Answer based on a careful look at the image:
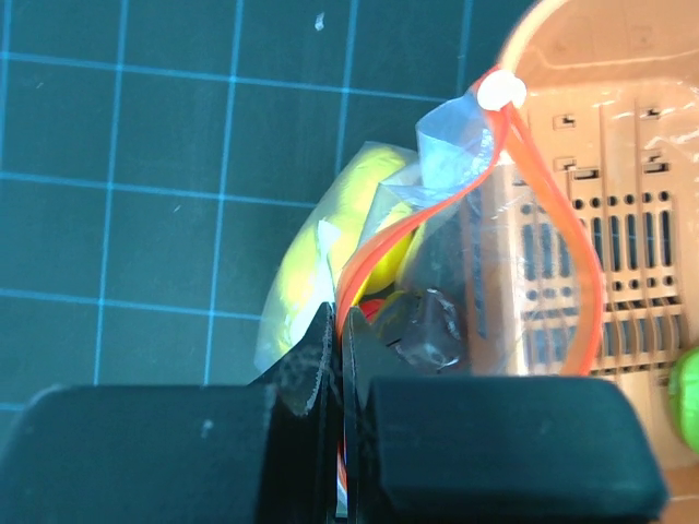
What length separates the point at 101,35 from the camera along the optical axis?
0.385 metres

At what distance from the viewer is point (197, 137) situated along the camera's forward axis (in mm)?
390

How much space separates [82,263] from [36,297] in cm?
5.4

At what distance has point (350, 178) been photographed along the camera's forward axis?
33.2 centimetres

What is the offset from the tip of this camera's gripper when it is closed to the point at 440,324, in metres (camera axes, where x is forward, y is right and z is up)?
(0.113, 0.059, -0.019)

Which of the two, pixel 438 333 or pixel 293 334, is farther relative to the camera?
pixel 293 334

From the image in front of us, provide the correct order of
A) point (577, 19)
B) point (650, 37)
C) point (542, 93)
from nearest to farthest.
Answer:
point (577, 19) → point (650, 37) → point (542, 93)

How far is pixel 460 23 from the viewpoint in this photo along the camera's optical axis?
1.274 feet

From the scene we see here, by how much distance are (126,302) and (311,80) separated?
26.8cm

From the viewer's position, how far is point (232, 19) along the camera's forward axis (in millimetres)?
386

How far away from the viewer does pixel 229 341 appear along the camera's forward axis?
0.400 metres

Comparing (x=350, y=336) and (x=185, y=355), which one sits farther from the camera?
(x=185, y=355)

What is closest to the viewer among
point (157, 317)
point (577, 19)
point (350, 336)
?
point (350, 336)

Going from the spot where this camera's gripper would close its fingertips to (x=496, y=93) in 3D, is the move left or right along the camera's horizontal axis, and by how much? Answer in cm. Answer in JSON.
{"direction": "right", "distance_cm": 6.1}

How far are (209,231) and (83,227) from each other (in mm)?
117

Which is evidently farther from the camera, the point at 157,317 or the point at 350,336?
the point at 157,317

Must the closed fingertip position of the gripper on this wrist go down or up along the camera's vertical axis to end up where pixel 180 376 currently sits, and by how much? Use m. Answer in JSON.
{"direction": "down", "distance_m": 0.087}

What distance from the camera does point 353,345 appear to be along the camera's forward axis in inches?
4.07

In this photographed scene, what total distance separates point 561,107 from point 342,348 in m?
0.364

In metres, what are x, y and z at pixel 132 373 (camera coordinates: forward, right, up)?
(0.400, -0.205, -0.103)

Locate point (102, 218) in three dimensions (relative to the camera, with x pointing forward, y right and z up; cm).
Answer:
(39.3, -22.9, 4.2)

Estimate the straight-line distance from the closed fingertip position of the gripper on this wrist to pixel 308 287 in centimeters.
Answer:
14.9

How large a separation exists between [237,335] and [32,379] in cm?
19.9

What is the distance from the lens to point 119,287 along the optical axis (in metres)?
0.396

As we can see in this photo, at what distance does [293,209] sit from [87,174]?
192 mm

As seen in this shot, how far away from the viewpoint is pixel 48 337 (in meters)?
0.397

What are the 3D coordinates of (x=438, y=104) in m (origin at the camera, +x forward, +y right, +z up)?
(0.391, 0.081, 0.147)
